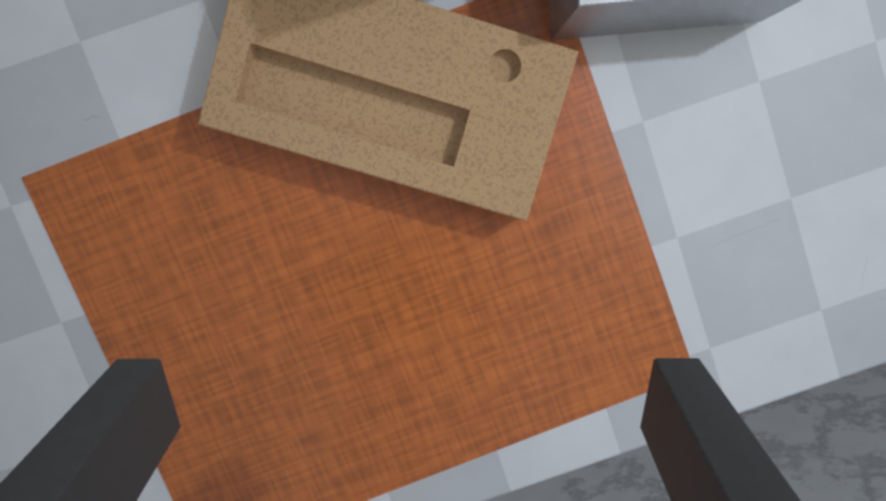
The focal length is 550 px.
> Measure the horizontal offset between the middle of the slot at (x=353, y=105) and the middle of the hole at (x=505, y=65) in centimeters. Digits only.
6.6
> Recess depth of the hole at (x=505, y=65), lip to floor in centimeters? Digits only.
0.5
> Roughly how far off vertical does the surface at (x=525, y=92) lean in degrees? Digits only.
90
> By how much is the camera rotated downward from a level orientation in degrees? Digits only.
84
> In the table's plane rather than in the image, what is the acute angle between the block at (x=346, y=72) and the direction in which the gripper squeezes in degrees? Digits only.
17
